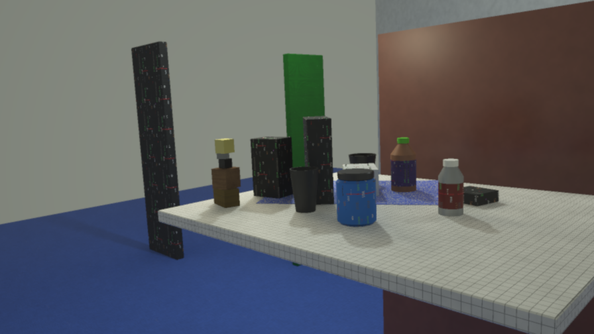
Given the block at (226, 178) and the spot at (288, 132), the farther one from the lens is the spot at (288, 132).
Measured from the camera, the spot at (178, 304) is 8.3 feet away.
Out of the spot at (322, 224) and the spot at (405, 191), the one further from the camera is the spot at (405, 191).
The segment joining the block at (226, 178) and the spot at (178, 304) has a length of 5.4 feet.
In this image, the depth of the spot at (518, 144) is roughly 4.7 feet.
Between the spot at (368, 212) and the box at (272, 166), the greater distance from the camera belongs to the box at (272, 166).
